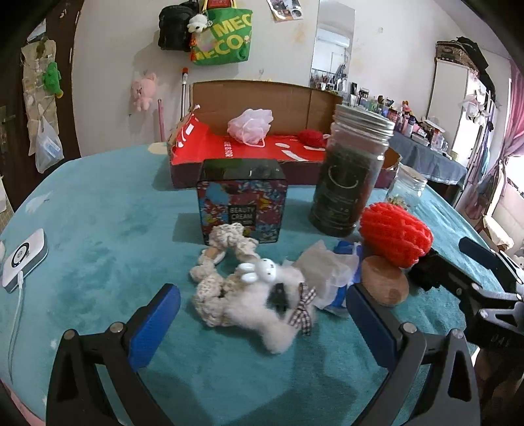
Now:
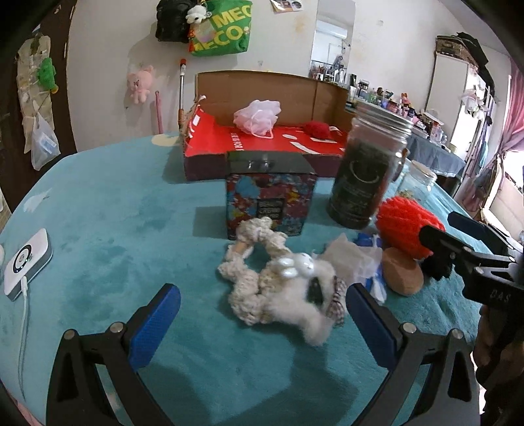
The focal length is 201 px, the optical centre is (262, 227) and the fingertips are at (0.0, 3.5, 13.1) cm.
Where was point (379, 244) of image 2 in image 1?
[360, 252]
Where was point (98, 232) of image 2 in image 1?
[89, 234]
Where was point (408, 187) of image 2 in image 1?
[399, 194]
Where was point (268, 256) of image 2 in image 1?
[238, 261]
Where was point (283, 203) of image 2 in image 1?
[255, 209]
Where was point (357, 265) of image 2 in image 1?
[330, 273]
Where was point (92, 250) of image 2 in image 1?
[82, 251]
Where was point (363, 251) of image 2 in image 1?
[339, 258]
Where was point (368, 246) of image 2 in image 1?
[346, 254]
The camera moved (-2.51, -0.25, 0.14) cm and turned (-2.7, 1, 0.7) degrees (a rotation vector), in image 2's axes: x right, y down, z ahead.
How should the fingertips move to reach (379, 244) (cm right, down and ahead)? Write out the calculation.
Match in image 1: (360, 252)
Lens distortion: too large to triangulate
Depth by eye: about 16.5 cm
Right of the camera: about 11.0 cm
Down from the camera: about 1.6 cm
Offset = (right, down, depth) - fingertips = (11.0, 1.6, 16.5) - (0.0, 3.5, 13.1) = (11.0, -1.9, 3.4) cm
Between the fingers? no
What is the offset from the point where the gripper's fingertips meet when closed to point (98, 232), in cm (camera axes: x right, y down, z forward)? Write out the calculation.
Match in image 1: (89, 234)
Lens distortion: too large to triangulate
Depth by eye: about 15.9 cm
Right of the camera: about -17.1 cm
Down from the camera: about 0.5 cm
Offset = (right, down, depth) - fingertips = (-17.1, 0.5, 15.9) - (0.0, 3.5, 13.1) = (-17.1, -3.0, 2.8) cm
Between the fingers? no
